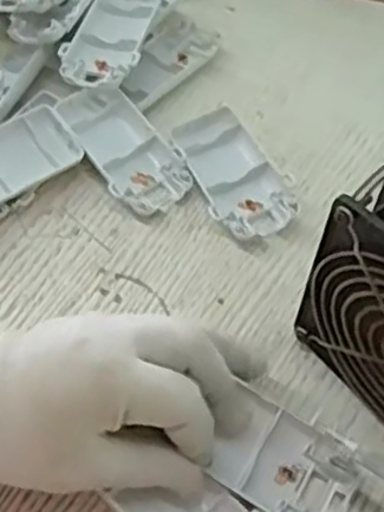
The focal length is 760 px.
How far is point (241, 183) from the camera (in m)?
0.453
